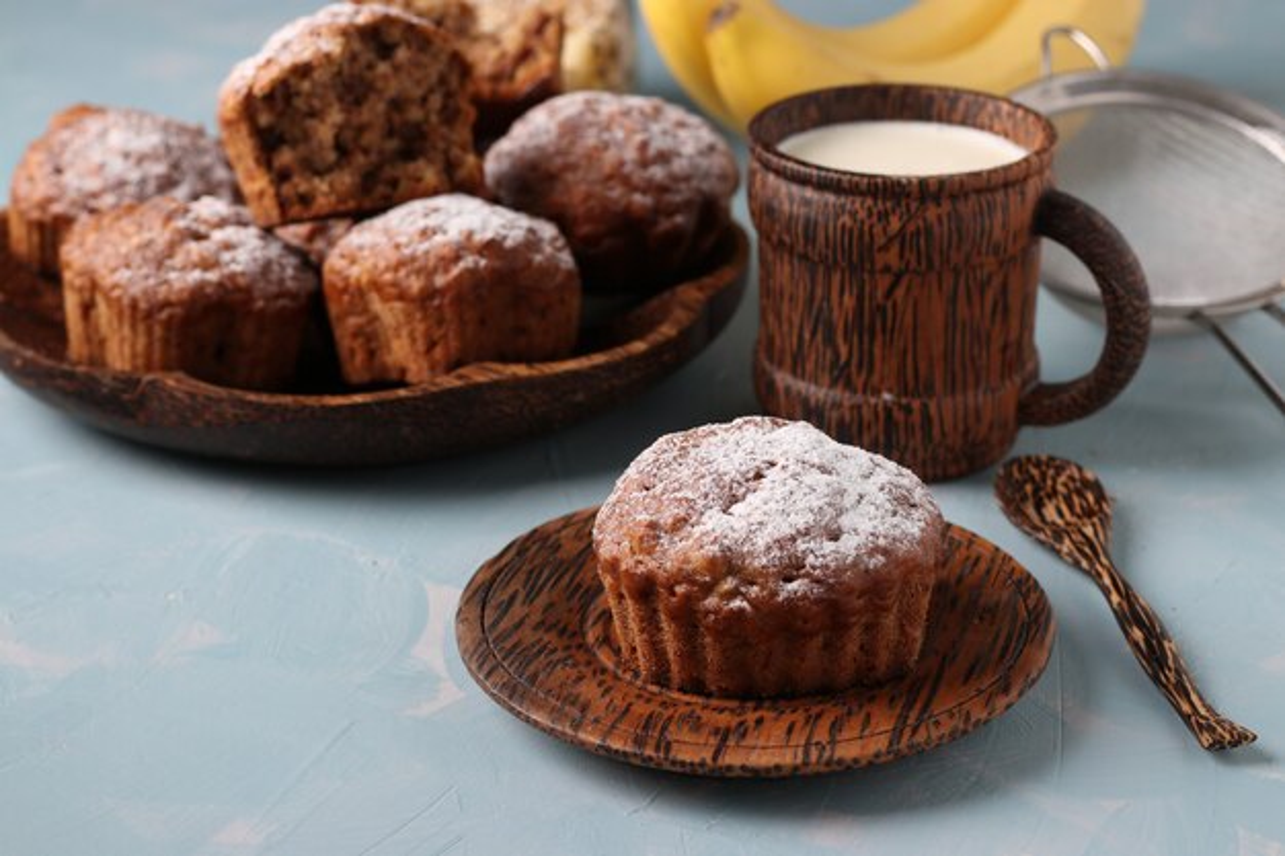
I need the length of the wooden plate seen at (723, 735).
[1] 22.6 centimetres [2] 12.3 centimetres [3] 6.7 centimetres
2
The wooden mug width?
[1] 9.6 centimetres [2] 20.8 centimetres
1
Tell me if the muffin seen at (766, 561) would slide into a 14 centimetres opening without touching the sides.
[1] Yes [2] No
1
